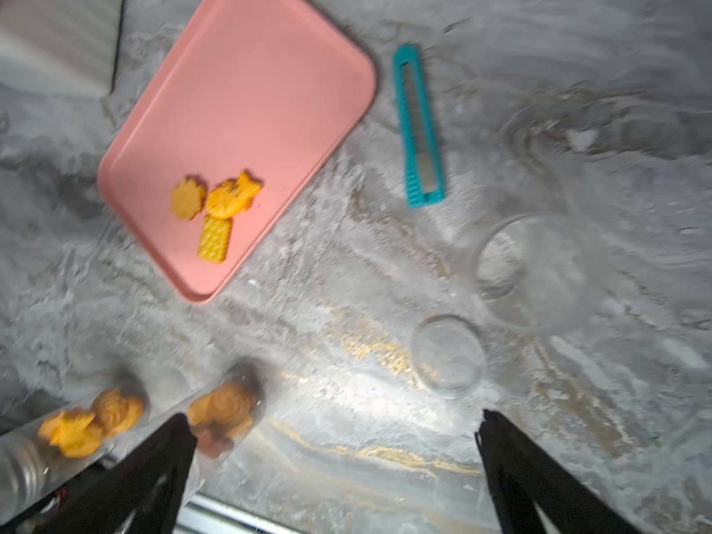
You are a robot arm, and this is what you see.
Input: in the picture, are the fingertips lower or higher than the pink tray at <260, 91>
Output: Lower
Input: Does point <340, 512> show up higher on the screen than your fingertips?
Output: No
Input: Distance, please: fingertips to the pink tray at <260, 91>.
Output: About 0.330 meters
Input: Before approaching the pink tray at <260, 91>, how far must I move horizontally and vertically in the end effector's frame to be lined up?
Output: Left 0.087 meters / up 0.097 meters
